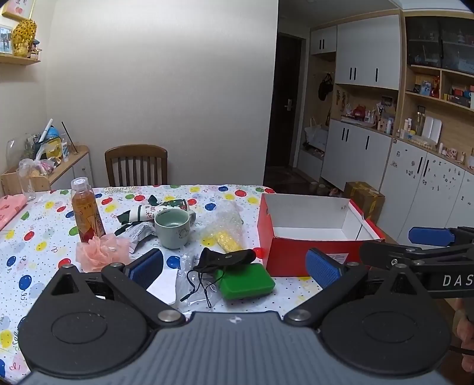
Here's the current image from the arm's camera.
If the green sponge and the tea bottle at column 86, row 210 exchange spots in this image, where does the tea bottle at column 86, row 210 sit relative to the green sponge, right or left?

right

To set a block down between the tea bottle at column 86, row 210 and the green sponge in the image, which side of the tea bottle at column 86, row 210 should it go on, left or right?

right

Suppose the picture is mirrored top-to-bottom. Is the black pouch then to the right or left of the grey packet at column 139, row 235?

right

